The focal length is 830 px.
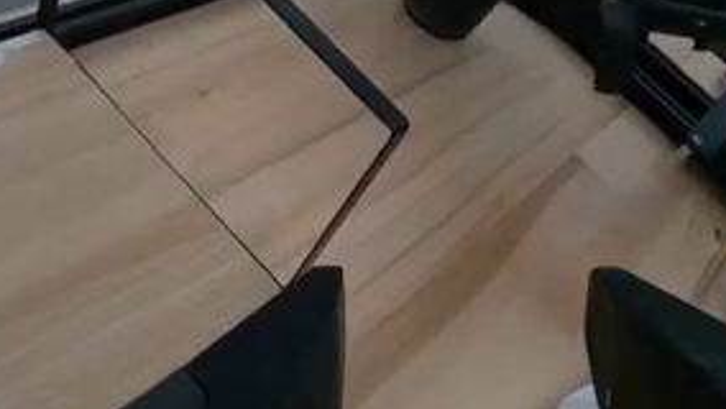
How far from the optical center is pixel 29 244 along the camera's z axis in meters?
0.375

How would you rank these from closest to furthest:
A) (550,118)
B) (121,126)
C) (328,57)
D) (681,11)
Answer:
(328,57)
(121,126)
(681,11)
(550,118)

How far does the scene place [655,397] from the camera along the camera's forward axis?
3.30 inches

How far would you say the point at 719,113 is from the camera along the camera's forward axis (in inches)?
27.96

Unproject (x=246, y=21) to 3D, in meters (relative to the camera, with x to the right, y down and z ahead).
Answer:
(-0.081, -0.129, 0.584)

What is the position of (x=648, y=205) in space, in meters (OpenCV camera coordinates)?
(0.228, 0.001, 0.651)

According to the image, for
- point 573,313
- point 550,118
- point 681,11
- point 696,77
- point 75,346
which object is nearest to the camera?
point 75,346

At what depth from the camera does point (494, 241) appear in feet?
1.833

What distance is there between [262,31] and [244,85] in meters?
0.058

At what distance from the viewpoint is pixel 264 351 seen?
0.260 feet

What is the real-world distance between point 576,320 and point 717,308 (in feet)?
0.464

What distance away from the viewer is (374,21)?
2.114ft

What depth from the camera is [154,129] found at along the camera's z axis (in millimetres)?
497

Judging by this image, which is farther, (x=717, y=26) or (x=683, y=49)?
(x=683, y=49)

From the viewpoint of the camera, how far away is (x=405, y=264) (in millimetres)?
517

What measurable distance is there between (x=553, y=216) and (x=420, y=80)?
14.2 centimetres

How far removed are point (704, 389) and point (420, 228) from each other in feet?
1.528

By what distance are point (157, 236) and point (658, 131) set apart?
1.600ft

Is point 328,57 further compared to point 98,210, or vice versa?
point 98,210

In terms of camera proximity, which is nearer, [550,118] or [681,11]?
[681,11]

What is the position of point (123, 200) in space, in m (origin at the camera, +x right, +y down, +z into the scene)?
(-0.115, -0.002, 0.407)

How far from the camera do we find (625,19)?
1.693 ft

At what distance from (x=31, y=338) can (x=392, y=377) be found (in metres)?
0.196
